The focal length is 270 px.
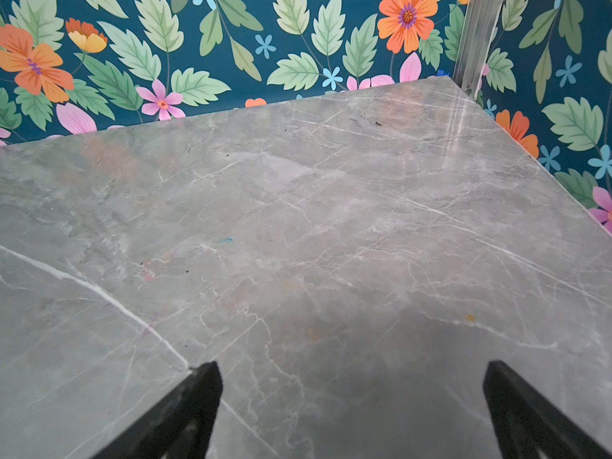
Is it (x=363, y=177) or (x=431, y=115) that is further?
(x=431, y=115)

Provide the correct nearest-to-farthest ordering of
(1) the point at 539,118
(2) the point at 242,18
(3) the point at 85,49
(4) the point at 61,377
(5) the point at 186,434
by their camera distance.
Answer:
(5) the point at 186,434, (4) the point at 61,377, (1) the point at 539,118, (2) the point at 242,18, (3) the point at 85,49

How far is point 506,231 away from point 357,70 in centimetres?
32.2

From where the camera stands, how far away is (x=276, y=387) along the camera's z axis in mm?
170

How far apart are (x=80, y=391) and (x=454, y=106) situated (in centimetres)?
43.4

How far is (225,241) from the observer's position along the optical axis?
252 millimetres

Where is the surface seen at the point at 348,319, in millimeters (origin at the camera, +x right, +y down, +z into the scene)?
(31, 58, 185)

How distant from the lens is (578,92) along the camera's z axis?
0.782 feet

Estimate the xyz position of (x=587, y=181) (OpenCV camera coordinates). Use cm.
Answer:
(30.6, -4.9, 24.4)

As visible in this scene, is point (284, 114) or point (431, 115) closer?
point (431, 115)

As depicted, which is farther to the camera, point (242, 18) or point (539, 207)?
point (242, 18)

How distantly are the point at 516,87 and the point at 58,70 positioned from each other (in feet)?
1.996

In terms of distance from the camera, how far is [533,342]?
0.490ft

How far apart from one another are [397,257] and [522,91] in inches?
12.14

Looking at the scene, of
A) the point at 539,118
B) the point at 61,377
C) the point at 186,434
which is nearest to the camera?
the point at 186,434

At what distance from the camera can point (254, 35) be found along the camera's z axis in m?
0.376

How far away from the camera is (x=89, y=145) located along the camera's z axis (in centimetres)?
40.0

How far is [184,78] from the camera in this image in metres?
0.412

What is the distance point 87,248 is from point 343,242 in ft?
0.749

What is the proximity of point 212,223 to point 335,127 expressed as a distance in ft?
0.601

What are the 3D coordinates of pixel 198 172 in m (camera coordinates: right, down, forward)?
(-0.115, -0.060, 0.323)

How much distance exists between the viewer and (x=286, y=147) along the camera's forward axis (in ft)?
1.069

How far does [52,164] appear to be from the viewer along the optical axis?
0.384 m
